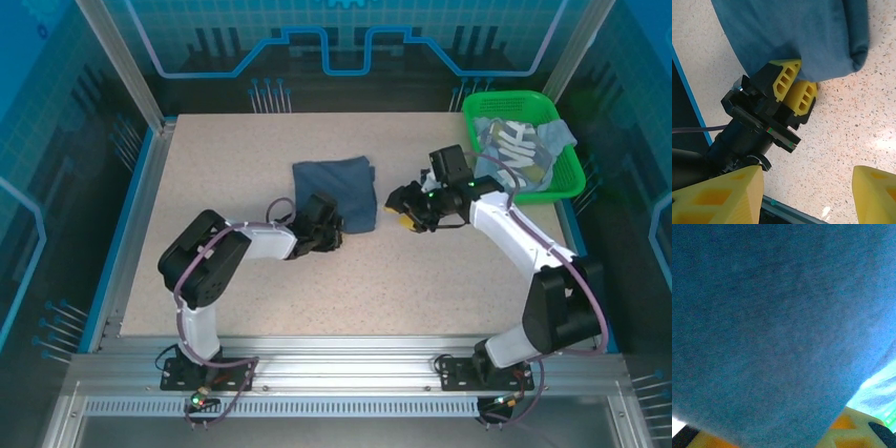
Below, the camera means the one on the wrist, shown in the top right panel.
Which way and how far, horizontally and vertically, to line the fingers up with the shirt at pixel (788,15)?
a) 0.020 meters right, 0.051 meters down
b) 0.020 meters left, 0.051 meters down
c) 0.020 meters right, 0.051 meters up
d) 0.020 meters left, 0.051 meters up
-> d)
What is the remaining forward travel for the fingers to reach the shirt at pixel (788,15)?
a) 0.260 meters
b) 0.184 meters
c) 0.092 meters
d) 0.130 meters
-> b)
